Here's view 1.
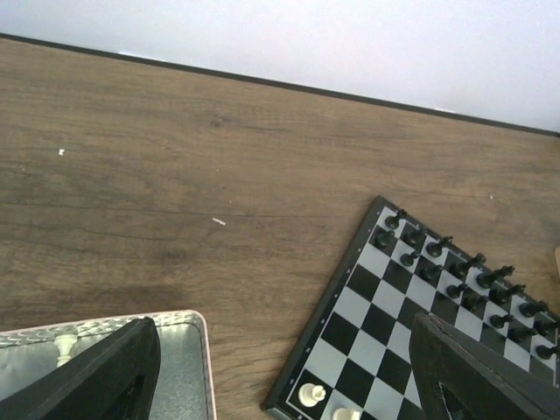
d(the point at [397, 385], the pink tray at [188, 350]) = 0.197m.
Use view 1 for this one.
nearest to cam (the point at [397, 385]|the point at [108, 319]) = The point at [108, 319].
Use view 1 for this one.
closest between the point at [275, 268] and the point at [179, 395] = The point at [179, 395].
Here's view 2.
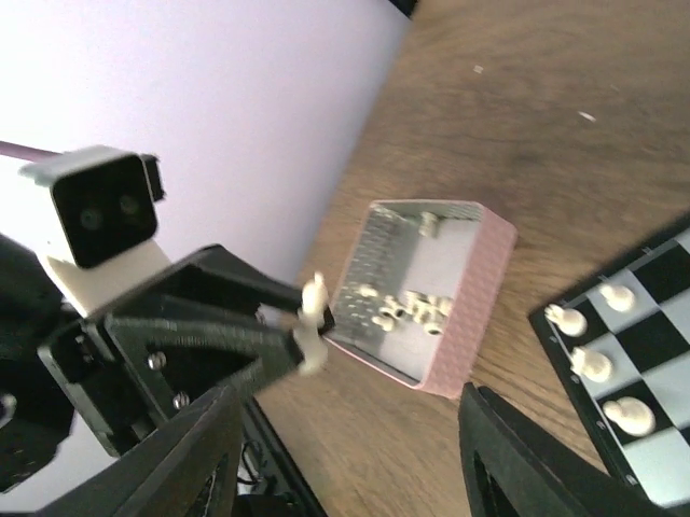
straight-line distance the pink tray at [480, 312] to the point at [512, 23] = 0.352m.
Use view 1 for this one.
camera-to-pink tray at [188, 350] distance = 0.298m.
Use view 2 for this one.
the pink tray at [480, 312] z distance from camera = 0.367m.
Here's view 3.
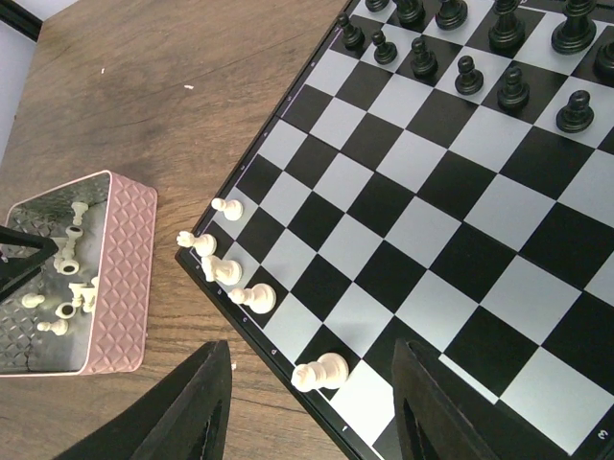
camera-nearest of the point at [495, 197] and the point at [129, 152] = The point at [495, 197].
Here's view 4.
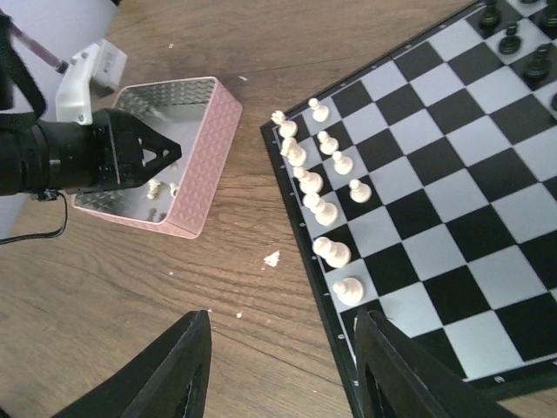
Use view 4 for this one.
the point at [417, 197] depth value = 0.256m.
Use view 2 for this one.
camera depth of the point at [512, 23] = 0.485m.
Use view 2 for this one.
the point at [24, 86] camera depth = 0.522m.
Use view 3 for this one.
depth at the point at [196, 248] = 0.282m.
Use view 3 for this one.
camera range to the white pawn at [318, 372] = 0.193m.
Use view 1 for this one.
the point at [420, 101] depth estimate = 0.624m.
